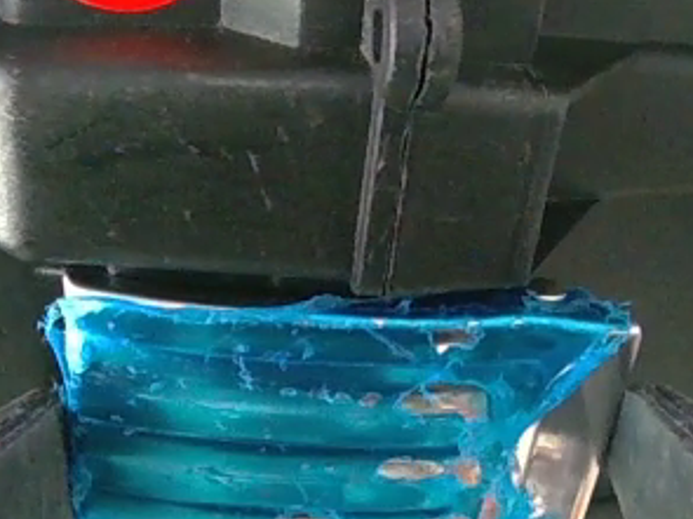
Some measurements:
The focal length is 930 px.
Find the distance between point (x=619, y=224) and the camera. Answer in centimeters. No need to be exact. 16 centimeters
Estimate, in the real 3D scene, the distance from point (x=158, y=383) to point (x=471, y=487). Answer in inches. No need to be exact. 2 inches
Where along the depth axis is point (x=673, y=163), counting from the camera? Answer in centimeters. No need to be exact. 15 centimeters
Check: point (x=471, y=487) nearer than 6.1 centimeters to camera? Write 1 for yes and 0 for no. 0
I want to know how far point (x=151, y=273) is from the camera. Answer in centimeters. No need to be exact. 12 centimeters
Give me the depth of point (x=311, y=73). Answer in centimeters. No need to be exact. 11 centimeters
